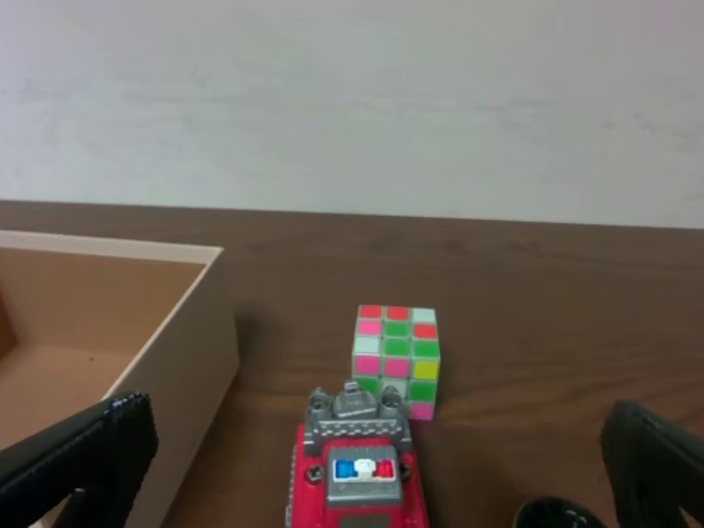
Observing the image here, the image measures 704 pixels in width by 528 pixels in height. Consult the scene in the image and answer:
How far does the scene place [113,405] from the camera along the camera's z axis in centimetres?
8.7

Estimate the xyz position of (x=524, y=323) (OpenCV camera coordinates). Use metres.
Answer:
(0.154, 0.053, 0.419)

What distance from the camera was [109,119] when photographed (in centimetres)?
57.5

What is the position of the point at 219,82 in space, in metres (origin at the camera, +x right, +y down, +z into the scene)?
(-0.149, -0.205, 0.543)

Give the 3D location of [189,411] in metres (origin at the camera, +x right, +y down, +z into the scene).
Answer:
(-0.094, 0.086, 0.281)

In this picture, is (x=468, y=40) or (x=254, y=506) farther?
(x=468, y=40)

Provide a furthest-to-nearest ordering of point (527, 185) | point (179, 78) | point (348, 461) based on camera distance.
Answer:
point (527, 185)
point (179, 78)
point (348, 461)

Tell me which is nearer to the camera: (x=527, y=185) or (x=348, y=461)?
(x=348, y=461)

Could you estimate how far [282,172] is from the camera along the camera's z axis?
1.943 feet

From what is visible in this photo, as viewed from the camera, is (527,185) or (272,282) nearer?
(272,282)

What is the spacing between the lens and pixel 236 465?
0.290 m

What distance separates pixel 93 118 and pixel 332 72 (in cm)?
29.3

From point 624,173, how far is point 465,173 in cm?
19.5

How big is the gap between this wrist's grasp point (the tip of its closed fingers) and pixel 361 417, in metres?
0.160

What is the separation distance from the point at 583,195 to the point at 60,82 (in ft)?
2.096

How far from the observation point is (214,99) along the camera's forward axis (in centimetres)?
55.2

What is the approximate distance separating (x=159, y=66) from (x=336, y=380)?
413 mm

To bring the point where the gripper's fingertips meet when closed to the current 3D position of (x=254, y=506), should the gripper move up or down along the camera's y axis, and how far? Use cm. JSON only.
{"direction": "down", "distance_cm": 10.1}

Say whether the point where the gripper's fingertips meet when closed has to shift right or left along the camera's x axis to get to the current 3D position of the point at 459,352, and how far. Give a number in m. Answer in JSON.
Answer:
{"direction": "right", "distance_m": 0.084}

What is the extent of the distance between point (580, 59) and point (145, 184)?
0.536 m

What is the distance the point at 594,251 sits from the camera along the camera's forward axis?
544 mm

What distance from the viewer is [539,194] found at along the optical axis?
0.588 meters

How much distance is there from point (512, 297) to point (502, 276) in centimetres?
3.8

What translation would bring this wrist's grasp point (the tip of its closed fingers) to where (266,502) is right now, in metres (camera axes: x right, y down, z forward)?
(-0.052, 0.100, 0.176)

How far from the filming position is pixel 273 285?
0.468 m

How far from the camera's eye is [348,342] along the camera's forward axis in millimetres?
393

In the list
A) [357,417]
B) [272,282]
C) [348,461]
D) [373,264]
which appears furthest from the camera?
[373,264]
